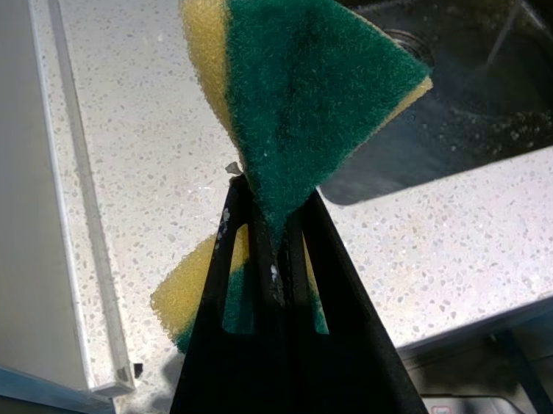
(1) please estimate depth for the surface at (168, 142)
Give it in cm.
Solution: approx. 36 cm
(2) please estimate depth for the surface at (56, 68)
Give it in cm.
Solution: approx. 37 cm
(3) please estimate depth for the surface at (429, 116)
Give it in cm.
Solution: approx. 65 cm
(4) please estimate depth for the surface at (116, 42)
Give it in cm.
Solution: approx. 40 cm
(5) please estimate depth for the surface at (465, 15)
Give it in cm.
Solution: approx. 73 cm
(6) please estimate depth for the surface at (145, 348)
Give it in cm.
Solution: approx. 29 cm
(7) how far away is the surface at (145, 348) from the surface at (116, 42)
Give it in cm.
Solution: approx. 26 cm
